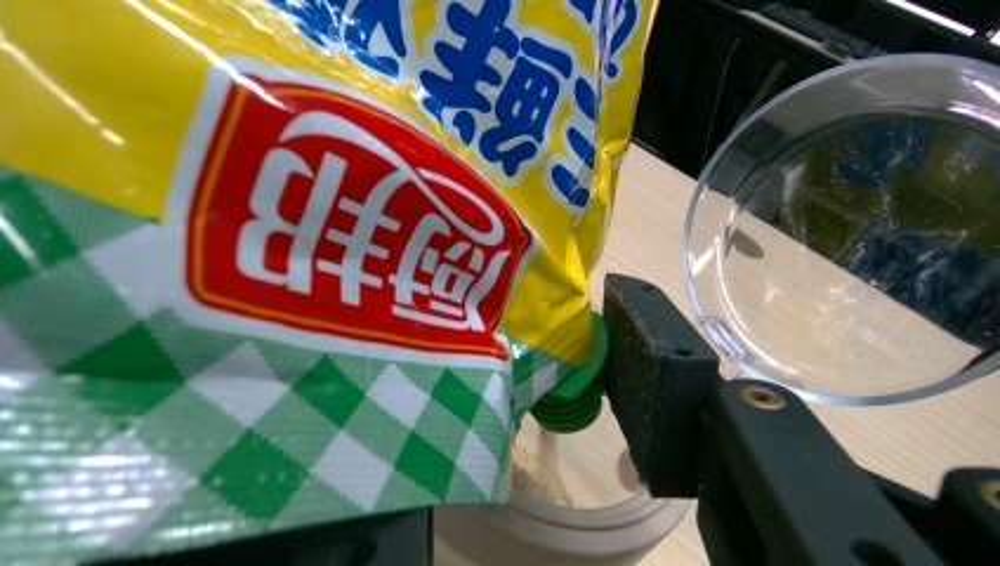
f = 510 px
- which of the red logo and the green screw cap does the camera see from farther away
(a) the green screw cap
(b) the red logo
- a
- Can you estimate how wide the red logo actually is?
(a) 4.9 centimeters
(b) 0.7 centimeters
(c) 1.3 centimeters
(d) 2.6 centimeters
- d
